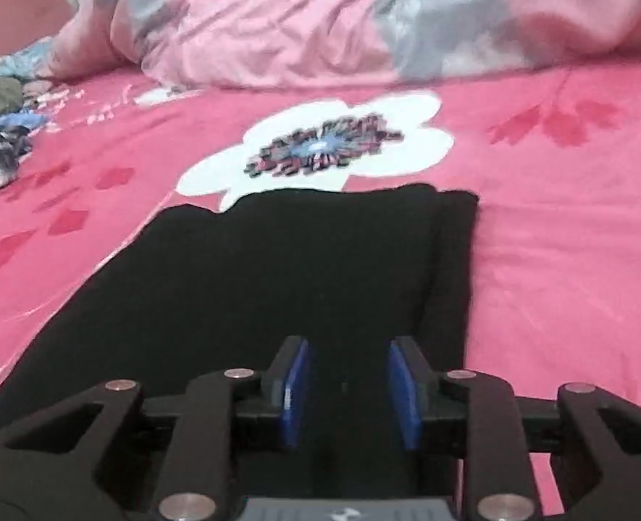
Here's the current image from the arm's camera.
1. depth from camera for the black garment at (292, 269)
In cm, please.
around 29.0 centimetres
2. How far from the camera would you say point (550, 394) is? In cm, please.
around 18.8 centimetres
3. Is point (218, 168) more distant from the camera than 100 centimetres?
no
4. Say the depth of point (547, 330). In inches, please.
around 8.5 inches
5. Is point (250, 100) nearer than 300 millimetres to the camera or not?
no
